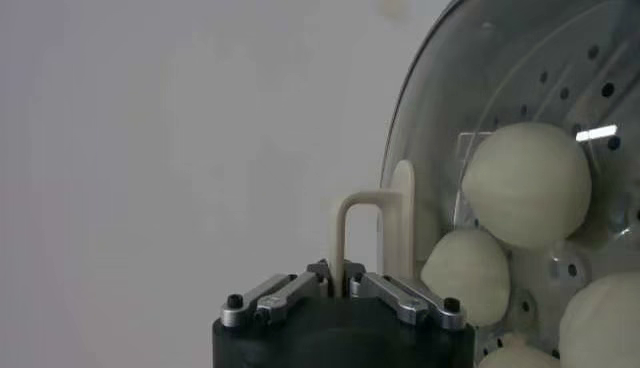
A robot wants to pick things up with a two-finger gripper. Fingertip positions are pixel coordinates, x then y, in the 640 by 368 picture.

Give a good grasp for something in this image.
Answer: [[529, 262], [530, 108]]

